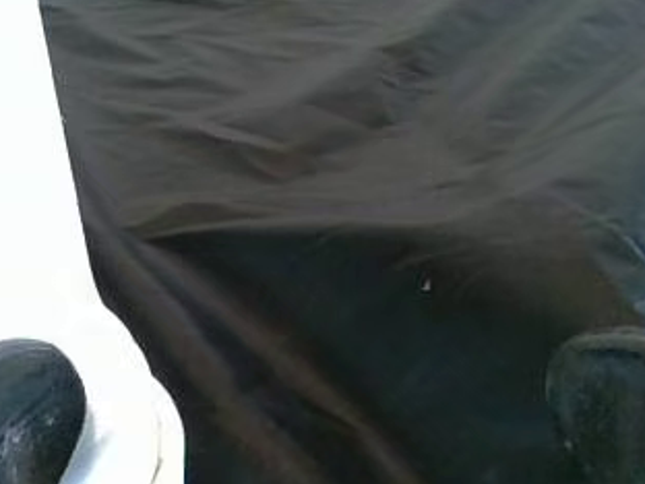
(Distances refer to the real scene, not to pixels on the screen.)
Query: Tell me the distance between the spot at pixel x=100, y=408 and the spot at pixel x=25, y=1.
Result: 2.0 inches
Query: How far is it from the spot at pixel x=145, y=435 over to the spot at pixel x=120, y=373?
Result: 0.4 inches
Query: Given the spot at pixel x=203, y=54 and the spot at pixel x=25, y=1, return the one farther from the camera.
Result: The spot at pixel x=203, y=54
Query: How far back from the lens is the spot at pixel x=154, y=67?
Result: 15.5 inches
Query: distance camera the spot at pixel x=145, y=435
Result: 4.5 inches
